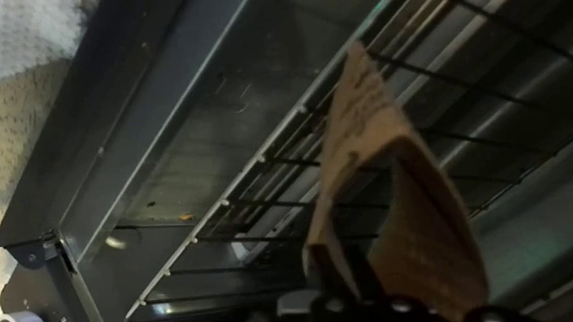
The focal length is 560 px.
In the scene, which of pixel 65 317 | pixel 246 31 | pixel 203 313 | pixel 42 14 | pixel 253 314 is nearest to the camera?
pixel 253 314

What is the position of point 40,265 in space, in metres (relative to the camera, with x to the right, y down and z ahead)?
(-0.121, 0.051, 0.263)

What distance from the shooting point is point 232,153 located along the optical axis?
0.950 feet

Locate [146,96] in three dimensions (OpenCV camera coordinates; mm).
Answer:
(-56, -26, 220)

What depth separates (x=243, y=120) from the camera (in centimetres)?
26.9

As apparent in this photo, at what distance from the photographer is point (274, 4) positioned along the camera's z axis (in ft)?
0.676

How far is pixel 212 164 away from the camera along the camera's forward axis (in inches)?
11.47

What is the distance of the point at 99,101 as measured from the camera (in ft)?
0.710

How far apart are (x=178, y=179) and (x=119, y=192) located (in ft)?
0.168

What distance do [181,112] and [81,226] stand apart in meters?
0.086

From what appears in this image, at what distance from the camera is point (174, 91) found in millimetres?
213

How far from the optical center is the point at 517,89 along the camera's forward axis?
278 mm

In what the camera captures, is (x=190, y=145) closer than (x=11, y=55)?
No

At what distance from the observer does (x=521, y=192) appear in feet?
1.123

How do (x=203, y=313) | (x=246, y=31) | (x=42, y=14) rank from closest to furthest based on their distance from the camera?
1. (x=42, y=14)
2. (x=246, y=31)
3. (x=203, y=313)

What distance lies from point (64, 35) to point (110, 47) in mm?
16

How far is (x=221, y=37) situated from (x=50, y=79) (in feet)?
0.282

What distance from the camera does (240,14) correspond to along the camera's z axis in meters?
0.194

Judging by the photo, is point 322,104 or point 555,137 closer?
point 322,104

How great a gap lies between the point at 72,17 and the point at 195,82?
0.157ft

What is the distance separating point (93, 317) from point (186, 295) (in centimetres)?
5.0

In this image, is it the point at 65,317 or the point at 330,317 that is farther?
the point at 65,317

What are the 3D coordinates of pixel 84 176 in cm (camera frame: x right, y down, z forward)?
(-9.2, 0.7, 24.6)
